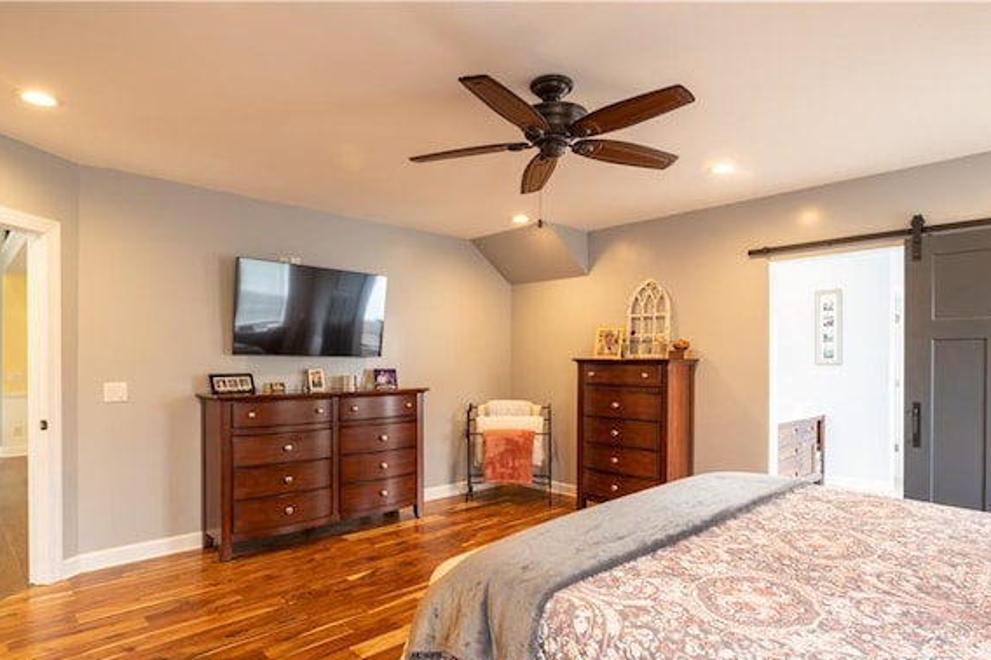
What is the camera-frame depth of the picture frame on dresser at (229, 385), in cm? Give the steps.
Edges: (209, 384), (254, 383)
True size across the line of sight ≈ 32.1 cm
Size in pixels = √((254 − 209)² + (384 − 383)²) = 45 px
Focal length ≈ 560 px
Distance from the camera = focal length × true size ÷ size in pixels = 560 × 32.1 ÷ 45 = 399.5 cm
